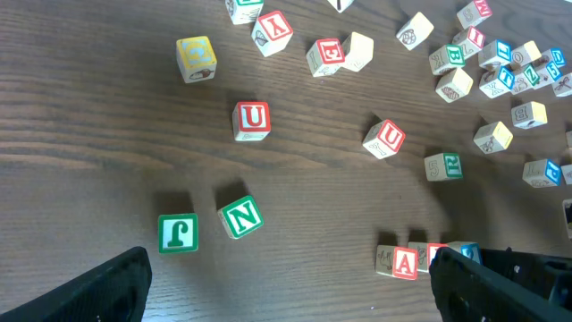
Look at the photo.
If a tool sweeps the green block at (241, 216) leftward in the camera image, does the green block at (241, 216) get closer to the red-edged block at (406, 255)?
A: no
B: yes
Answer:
A
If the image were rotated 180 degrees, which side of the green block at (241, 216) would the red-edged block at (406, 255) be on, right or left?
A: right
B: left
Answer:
B
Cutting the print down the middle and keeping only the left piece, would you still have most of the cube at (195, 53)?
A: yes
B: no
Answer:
A
